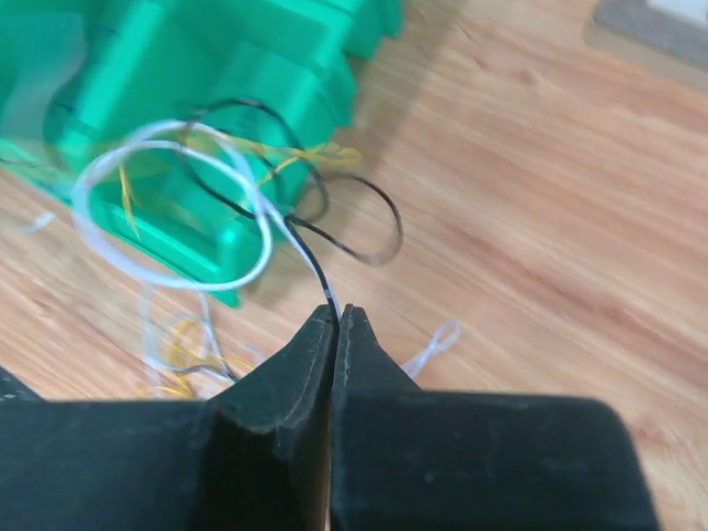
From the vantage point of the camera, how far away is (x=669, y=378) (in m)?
0.276

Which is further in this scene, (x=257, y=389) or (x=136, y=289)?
(x=136, y=289)

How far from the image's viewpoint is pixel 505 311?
0.978ft

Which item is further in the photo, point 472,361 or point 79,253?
point 79,253

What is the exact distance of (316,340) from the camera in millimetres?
111

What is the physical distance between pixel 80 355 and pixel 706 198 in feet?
1.435

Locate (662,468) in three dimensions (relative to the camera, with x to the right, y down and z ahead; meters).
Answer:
(0.178, 0.117, 0.272)

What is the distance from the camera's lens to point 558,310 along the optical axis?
29.2 centimetres

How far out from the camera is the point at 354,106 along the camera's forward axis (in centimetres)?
33.0

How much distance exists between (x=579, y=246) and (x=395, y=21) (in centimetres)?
18.9

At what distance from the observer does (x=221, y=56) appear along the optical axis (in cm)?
33.9

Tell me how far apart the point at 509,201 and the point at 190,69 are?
0.752 feet

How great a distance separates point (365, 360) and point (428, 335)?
214mm

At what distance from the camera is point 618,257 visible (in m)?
0.287

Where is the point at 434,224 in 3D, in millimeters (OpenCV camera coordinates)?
(53, -27, 312)

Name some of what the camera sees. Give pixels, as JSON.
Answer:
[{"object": "black cable", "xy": [314, 261]}]

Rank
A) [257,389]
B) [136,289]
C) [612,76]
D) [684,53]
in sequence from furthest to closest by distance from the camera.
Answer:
[136,289], [612,76], [684,53], [257,389]

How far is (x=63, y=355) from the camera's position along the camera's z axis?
359mm
